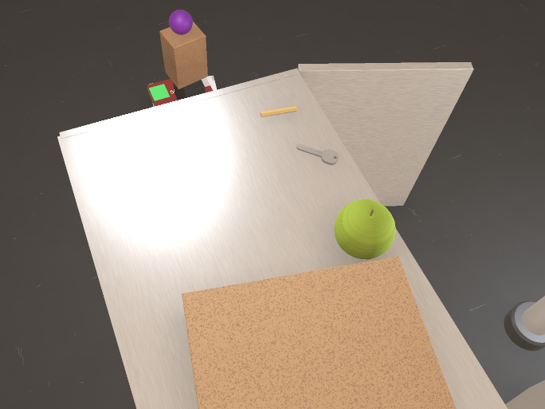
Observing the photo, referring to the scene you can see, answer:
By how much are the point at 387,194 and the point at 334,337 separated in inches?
21.80

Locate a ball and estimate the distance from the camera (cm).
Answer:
[181, 22], 88.5 cm

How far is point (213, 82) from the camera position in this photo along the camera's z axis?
44.98 inches

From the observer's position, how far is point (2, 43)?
1.19m

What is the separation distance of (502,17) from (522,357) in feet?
2.84

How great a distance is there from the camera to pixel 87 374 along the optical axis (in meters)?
0.82

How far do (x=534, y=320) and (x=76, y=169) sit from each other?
71.6cm

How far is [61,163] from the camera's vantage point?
1029mm

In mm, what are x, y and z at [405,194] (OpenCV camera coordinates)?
(245, -19, 990)

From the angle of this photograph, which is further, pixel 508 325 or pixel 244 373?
pixel 508 325

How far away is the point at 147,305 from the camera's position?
0.52 meters

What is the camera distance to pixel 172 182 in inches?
23.67

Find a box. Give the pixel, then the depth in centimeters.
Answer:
(184, 56), 92.6 centimeters

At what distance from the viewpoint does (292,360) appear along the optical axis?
0.46 m

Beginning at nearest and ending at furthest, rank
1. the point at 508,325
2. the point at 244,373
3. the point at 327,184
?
1. the point at 244,373
2. the point at 327,184
3. the point at 508,325

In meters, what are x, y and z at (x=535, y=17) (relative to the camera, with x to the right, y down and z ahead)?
(0.652, -0.463, 1.353)

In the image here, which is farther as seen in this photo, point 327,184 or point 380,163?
point 380,163

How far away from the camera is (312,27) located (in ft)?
4.21

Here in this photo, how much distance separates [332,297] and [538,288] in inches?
24.49
